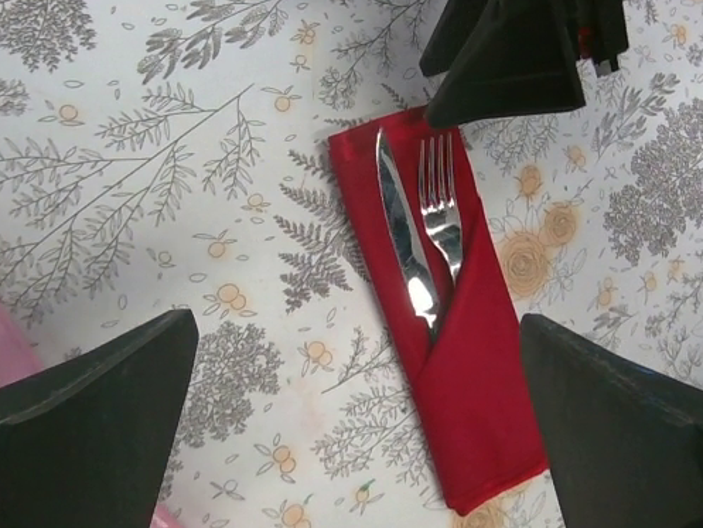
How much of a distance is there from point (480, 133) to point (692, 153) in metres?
0.200

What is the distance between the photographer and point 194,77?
0.290 metres

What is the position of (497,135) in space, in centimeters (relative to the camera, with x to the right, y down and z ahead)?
(9.5, -8.4, 36.0)

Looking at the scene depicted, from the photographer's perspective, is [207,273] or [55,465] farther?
[207,273]

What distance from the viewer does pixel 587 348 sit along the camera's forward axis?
4.39 inches

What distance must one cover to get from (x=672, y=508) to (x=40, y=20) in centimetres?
30.8

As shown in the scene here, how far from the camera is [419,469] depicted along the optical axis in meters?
0.345

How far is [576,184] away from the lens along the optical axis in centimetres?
38.6

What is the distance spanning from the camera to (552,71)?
257 mm

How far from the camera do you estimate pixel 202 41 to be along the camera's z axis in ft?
0.954

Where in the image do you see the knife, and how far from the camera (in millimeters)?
(398,232), 322 millimeters

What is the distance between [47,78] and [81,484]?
236mm

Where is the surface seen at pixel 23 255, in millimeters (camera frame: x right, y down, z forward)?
(-155, -4, 263)

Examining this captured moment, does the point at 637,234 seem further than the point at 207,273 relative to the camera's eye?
Yes

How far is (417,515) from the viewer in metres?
0.346

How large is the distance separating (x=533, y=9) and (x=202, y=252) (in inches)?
7.72

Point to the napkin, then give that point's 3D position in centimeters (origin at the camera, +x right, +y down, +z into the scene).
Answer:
(485, 409), at (8.4, 9.0, 34.4)

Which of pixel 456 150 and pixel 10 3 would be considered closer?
pixel 10 3

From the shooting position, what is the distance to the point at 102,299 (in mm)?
277
